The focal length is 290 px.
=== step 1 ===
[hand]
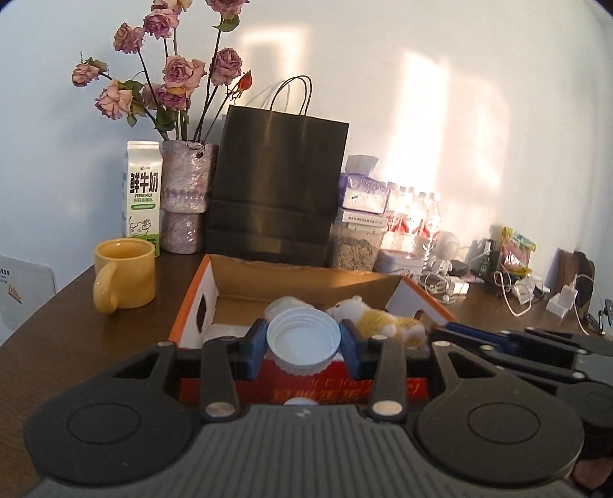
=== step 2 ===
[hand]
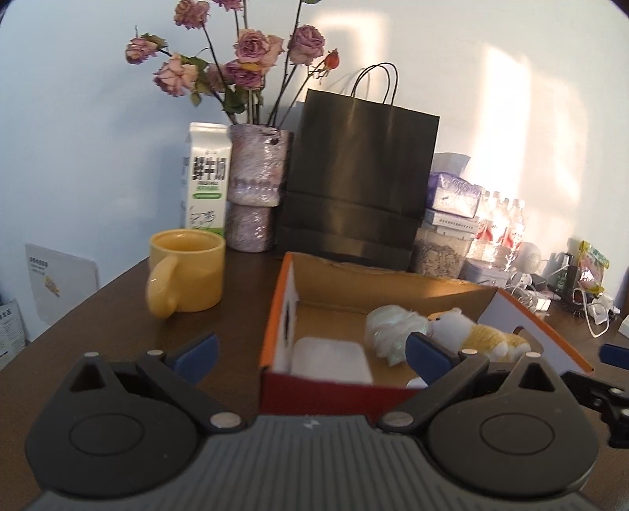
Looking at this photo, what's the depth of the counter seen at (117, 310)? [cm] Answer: Approx. 29.1 centimeters
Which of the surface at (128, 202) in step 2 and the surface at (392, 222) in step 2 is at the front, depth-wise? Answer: The surface at (392, 222) in step 2
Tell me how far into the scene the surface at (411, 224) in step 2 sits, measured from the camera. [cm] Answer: Approx. 52.5 centimeters
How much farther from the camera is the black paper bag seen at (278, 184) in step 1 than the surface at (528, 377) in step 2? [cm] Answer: 49.6 centimeters
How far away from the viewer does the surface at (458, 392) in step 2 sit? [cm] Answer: Approx. 7.0 centimeters
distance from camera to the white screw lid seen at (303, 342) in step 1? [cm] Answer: Approx. 12.9 centimeters
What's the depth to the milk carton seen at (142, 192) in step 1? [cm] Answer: Approx. 47.6 centimeters
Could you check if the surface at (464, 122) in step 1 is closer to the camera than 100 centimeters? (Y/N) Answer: Y
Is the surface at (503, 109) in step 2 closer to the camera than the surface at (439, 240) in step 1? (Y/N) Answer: Y
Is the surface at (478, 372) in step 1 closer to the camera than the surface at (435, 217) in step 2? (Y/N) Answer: Y
